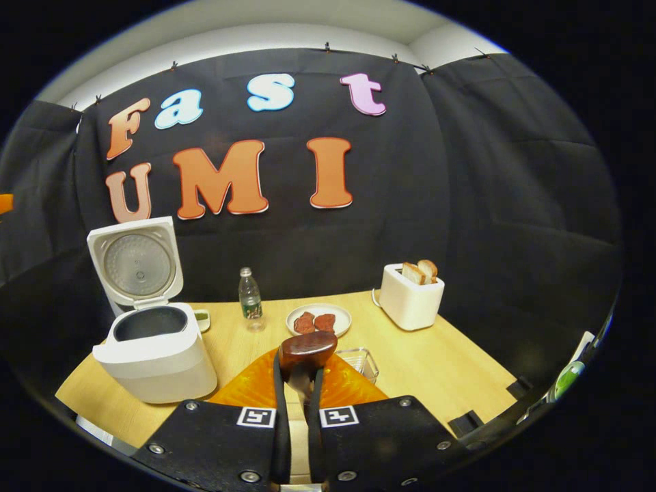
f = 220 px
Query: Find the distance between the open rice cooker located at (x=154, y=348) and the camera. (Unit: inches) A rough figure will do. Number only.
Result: 9
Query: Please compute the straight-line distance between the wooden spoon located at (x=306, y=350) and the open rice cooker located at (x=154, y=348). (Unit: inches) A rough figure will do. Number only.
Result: 12
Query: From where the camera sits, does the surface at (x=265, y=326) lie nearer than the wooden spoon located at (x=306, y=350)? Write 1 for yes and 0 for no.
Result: 0
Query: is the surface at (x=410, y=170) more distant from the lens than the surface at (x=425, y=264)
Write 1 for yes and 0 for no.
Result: 1
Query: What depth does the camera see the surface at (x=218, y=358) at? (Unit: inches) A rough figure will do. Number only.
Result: 17
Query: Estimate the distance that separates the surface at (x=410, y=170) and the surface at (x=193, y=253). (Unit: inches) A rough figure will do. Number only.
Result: 37
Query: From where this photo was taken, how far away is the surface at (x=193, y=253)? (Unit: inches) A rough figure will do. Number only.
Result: 28
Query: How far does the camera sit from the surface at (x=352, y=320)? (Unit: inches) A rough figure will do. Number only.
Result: 25
